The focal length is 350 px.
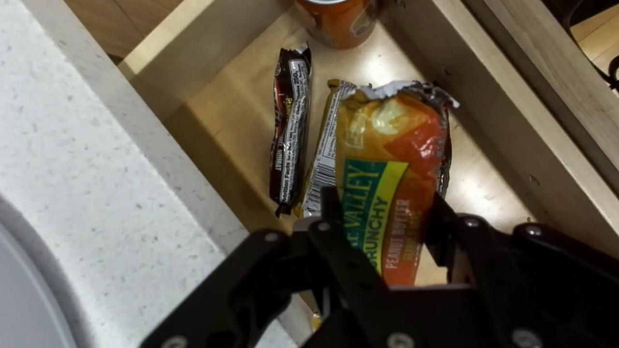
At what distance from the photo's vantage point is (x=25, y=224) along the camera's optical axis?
0.173m

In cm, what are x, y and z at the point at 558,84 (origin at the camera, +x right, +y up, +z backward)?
(12.2, 4.2, -17.5)

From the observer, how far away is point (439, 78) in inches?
10.99

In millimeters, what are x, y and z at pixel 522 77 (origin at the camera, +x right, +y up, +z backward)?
(115, 51, -193)

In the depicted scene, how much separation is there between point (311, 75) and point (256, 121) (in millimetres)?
66

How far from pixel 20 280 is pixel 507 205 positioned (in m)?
0.321

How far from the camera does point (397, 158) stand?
13.1cm

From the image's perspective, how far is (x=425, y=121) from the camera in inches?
4.97

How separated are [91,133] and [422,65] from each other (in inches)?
9.23

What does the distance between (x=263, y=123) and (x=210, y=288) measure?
8.92 inches

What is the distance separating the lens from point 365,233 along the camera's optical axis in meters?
0.147

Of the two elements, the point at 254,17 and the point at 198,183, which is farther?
the point at 254,17

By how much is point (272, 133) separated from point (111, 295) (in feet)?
0.581

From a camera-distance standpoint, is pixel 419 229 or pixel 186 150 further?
pixel 186 150

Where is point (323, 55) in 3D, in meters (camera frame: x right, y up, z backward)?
(0.009, 0.096, -0.295)

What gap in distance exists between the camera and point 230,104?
0.311 metres

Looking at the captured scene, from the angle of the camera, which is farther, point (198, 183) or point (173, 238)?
point (198, 183)

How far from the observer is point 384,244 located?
0.148m

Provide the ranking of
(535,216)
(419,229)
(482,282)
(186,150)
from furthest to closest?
1. (186,150)
2. (535,216)
3. (419,229)
4. (482,282)

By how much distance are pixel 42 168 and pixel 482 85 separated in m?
0.242

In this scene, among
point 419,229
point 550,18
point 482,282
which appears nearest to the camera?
point 482,282

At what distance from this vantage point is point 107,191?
165mm

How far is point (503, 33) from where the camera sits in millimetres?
181
